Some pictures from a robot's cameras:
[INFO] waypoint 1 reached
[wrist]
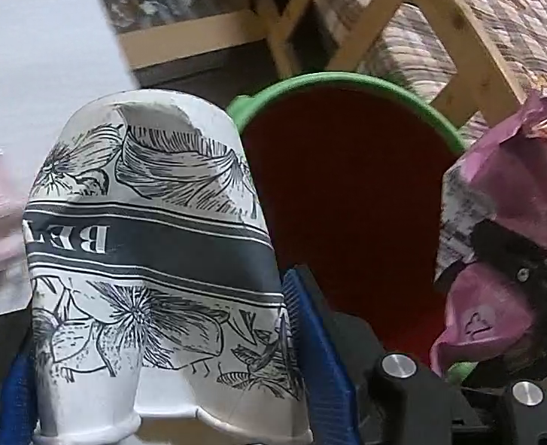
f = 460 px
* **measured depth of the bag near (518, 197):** 184 mm
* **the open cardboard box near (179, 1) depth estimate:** 802 mm
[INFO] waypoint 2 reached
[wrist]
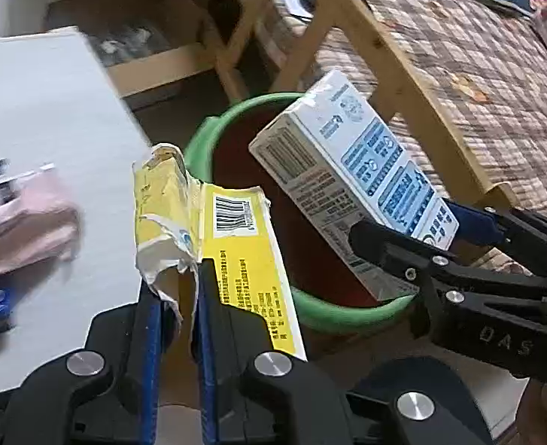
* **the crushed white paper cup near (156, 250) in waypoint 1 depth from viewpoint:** 97 mm
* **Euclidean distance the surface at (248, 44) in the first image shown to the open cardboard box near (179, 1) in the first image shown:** 176 mm
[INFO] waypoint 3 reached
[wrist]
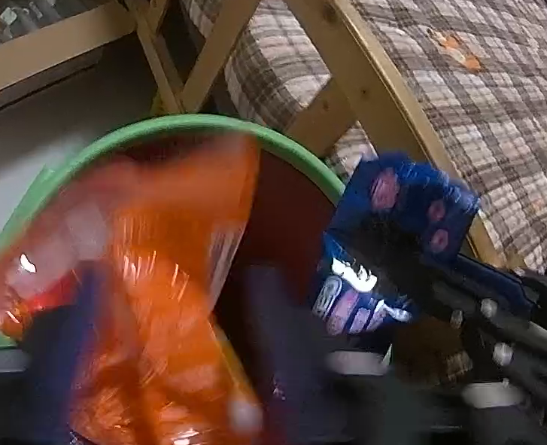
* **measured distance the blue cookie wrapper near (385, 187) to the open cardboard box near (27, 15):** 722 mm
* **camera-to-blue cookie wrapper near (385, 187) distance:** 196 mm
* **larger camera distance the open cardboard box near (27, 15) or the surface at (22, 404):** the open cardboard box near (27, 15)
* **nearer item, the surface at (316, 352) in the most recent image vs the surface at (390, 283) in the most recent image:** the surface at (316, 352) in the most recent image
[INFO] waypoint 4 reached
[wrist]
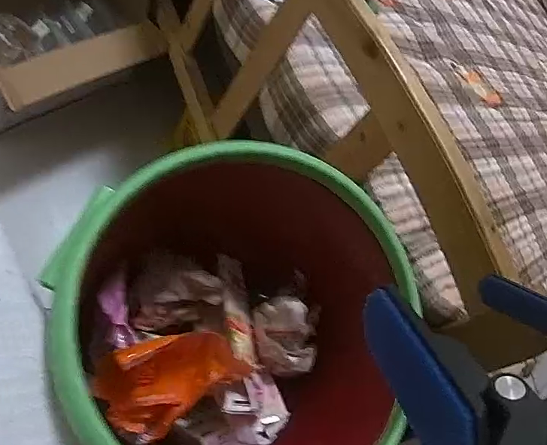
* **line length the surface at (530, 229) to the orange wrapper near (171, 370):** 509 mm
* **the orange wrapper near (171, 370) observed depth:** 297 mm
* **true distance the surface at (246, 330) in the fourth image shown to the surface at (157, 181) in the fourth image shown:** 163 mm
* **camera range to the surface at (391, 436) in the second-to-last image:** 66 mm
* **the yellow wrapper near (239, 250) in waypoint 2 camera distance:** 148 mm
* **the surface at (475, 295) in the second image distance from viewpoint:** 166 mm
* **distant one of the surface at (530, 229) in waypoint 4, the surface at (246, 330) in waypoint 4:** the surface at (530, 229) in waypoint 4
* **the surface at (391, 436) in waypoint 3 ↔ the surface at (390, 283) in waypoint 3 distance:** 137 mm
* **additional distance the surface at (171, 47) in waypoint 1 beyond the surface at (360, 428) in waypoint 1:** 620 mm
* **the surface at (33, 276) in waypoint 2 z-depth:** 295 mm
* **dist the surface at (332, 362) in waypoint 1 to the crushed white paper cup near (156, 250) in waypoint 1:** 44 mm
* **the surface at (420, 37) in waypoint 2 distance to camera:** 895 mm
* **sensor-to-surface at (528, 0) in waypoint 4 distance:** 1213 mm
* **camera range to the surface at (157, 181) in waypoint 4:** 277 mm
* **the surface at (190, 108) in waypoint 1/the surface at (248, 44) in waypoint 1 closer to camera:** the surface at (190, 108) in waypoint 1
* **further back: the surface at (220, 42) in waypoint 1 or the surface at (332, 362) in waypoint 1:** the surface at (220, 42) in waypoint 1
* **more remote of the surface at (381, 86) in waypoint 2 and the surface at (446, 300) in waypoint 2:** the surface at (381, 86) in waypoint 2
